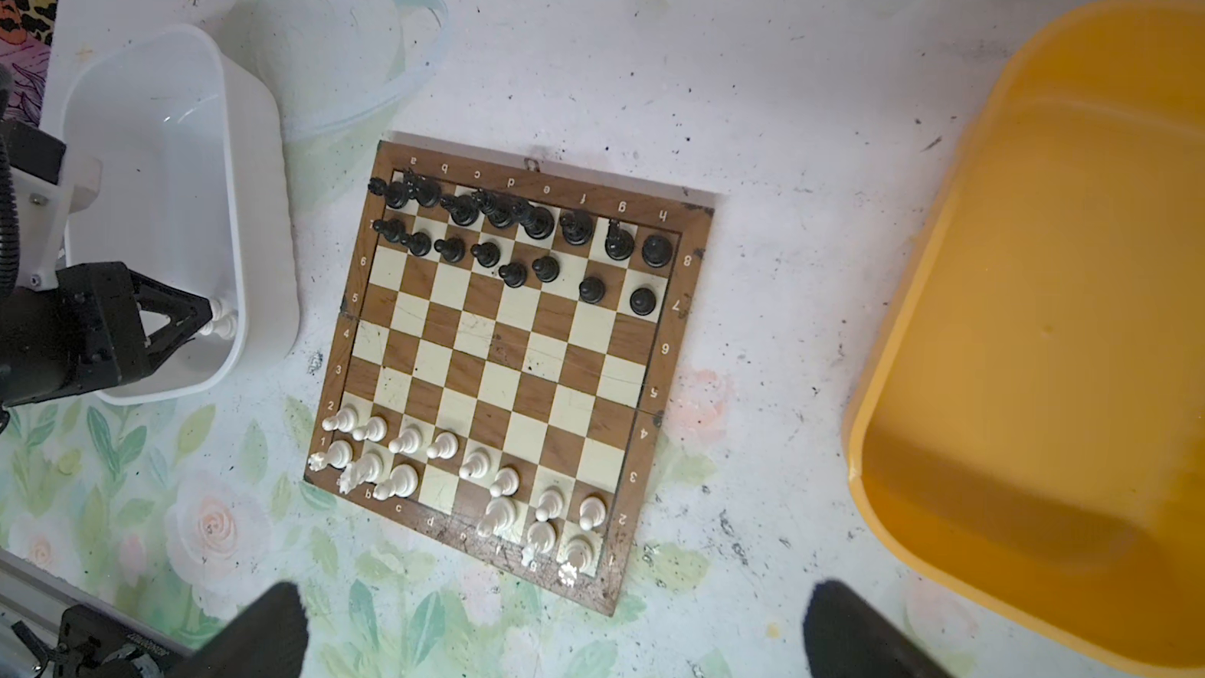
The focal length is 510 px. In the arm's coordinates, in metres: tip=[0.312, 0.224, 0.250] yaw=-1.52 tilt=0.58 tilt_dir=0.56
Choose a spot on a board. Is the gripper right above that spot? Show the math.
Board: at (532, 371)
Going straight down, the gripper lands at: (665, 418)
Error right in the picture ≈ -0.085 m
Error up in the picture ≈ 0.024 m
Picture right, in the arm's axes = (cos(yaw), sin(yaw)) = (cos(-1.52), sin(-1.52)) = (0.051, -0.999)
Picture up, in the arm's axes = (-sin(yaw), cos(yaw)) = (0.999, 0.051)
Move = error right × picture right + error up × picture up = -0.085 × (0.051, -0.999) + 0.024 × (0.999, 0.051) = (0.020, 0.086) m
Target = tip + move = (0.312, 0.224) + (0.020, 0.086) = (0.332, 0.310) m
Length of the move = √(0.020² + 0.086²) = 0.088 m
Lined up (within 0.02 m)? 0.088 ≥ 0.02, so no
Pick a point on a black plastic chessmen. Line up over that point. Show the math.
Black plastic chessmen: at (659, 246)
Going straight down, the gripper lands at: (665, 418)
Error right in the picture ≈ -0.002 m
Error up in the picture ≈ 0.095 m
Picture right, in the arm's axes = (cos(yaw), sin(yaw)) = (cos(-1.52), sin(-1.52)) = (0.051, -0.999)
Picture up, in the arm's axes = (-sin(yaw), cos(yaw)) = (0.999, 0.051)
Move = error right × picture right + error up × picture up = -0.002 × (0.051, -0.999) + 0.095 × (0.999, 0.051) = (0.095, 0.007) m
Target = tip + move = (0.312, 0.224) + (0.095, 0.007) = (0.407, 0.231) m
Length of the move = √(0.095² + 0.007²) = 0.095 m
Already lined up (within 0.02 m)? 0.095 ≥ 0.02, so no
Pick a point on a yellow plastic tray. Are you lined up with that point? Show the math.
Yellow plastic tray: at (1078, 409)
Going straight down, the gripper lands at: (665, 418)
Error right in the picture ≈ 0.205 m
Error up in the picture ≈ 0.012 m
Picture right, in the arm's axes = (cos(yaw), sin(yaw)) = (cos(-1.52), sin(-1.52)) = (0.051, -0.999)
Picture up, in the arm's axes = (-sin(yaw), cos(yaw)) = (0.999, 0.051)
Move = error right × picture right + error up × picture up = 0.205 × (0.051, -0.999) + 0.012 × (0.999, 0.051) = (0.022, -0.204) m
Target = tip + move = (0.312, 0.224) + (0.022, -0.204) = (0.334, 0.020) m
Length of the move = √(0.022² + (-0.204)²) = 0.205 m
Lined up (within 0.02 m)? 0.205 ≥ 0.02, so no
